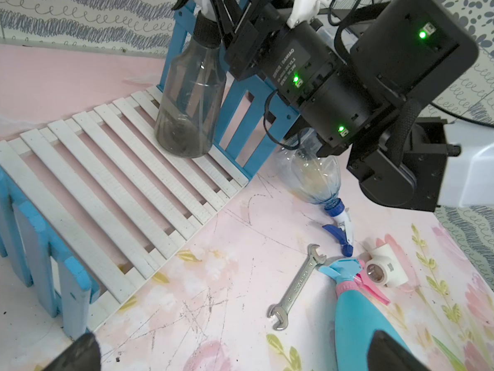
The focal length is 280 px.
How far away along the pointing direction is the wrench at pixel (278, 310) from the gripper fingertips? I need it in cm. Approximately 18.7 cm
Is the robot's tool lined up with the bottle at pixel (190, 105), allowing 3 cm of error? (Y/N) N
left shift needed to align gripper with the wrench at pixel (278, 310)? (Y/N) N
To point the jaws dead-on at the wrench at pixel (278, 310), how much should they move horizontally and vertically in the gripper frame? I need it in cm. 5.7 cm to the right, then 19.9 cm down
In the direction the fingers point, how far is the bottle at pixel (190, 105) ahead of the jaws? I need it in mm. Approximately 275 mm
